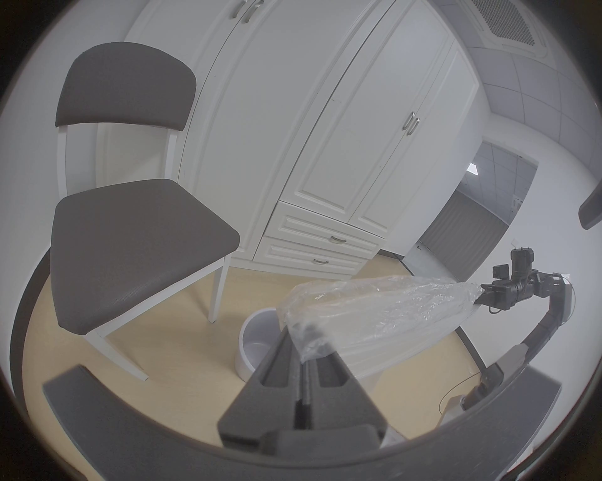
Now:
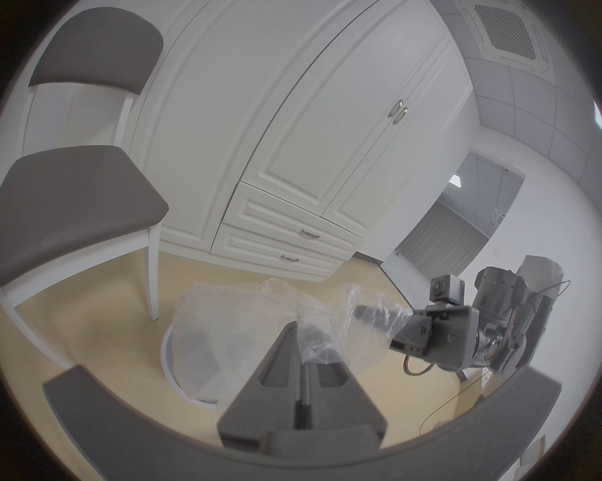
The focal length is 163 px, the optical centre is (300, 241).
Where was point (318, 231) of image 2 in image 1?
[345, 236]
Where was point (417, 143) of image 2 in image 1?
[430, 149]
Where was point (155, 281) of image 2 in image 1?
[221, 291]
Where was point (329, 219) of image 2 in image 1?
[354, 225]
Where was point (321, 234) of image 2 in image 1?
[347, 238]
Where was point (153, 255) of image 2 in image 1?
[224, 273]
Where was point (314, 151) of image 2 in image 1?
[340, 169]
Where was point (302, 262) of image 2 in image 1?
[331, 263]
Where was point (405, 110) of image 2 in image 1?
[418, 120]
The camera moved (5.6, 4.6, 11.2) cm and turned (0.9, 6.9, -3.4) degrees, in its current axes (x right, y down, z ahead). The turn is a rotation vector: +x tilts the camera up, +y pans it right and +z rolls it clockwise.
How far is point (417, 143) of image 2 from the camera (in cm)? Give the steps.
Same point in image 1: (430, 149)
Lens distortion: too large to triangulate
Depth ≈ 64.9 cm
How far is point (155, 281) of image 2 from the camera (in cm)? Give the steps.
Same point in image 1: (221, 291)
Lens distortion: too large to triangulate
Depth ≈ 31.7 cm
